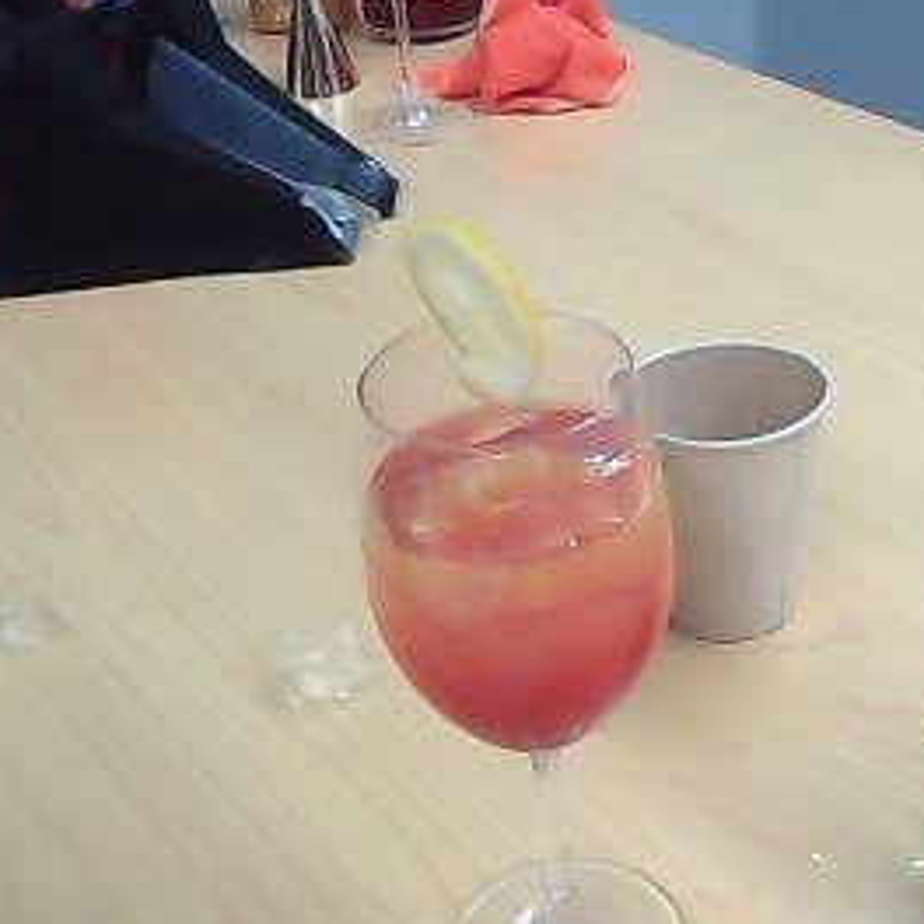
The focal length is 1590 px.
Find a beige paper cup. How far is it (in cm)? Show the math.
Position in the image: (736, 411)
Edges: (735, 344), (735, 638)
Apparent size = 638 - 344 = 294 px
Real size ≈ 11.0 cm
Depth = focal length * real size / apparent size = 1590 * 11.0 / 294 = 59.5 cm
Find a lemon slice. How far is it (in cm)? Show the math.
Position in the image: (470, 288)
Edges: (436, 222), (524, 389)
Apparent size = sqrt((524 - 436)^2 + (389 - 222)^2) = 189 px
Real size ≈ 4.4 cm
Depth = focal length * real size / apparent size = 1590 * 4.4 / 189 = 37.0 cm
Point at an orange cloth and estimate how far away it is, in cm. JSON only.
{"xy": [540, 54], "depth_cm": 103.8}
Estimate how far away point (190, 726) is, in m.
0.588
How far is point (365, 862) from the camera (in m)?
0.528
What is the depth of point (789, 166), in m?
0.948
